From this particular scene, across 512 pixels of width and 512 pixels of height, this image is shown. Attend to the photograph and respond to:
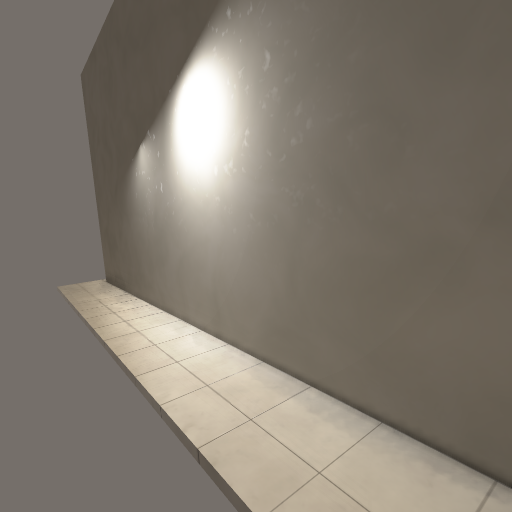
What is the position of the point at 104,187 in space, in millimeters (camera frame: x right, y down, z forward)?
(-1624, -734, 3408)

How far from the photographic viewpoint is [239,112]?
1395 mm

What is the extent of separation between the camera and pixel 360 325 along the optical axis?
1.033 metres

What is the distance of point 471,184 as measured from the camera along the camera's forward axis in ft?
2.425

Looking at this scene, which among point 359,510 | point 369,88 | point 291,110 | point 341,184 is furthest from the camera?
point 291,110

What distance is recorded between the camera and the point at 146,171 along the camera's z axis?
7.778 feet

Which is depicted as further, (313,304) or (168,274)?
(168,274)

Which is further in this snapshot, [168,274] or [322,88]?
[168,274]

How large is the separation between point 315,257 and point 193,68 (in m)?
1.228

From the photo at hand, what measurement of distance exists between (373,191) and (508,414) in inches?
25.18

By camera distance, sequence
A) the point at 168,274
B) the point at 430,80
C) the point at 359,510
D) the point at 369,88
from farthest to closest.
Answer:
the point at 168,274 > the point at 369,88 > the point at 430,80 > the point at 359,510

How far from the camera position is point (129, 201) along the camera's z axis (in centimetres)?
278.5

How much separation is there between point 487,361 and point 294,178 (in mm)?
800

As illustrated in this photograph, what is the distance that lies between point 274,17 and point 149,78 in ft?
4.155

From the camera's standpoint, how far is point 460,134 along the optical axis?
2.441 ft

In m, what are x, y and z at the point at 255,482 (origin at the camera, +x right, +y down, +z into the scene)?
(-0.001, 0.581, 0.815)

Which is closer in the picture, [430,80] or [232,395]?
[430,80]

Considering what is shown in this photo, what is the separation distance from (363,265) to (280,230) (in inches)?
15.51

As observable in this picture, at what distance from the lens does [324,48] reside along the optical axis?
1009 mm

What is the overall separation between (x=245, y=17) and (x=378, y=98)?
0.761m

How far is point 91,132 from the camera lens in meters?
3.556

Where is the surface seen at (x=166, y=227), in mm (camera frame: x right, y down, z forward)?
(-620, -198, 2204)

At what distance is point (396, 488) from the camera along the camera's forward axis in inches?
30.37
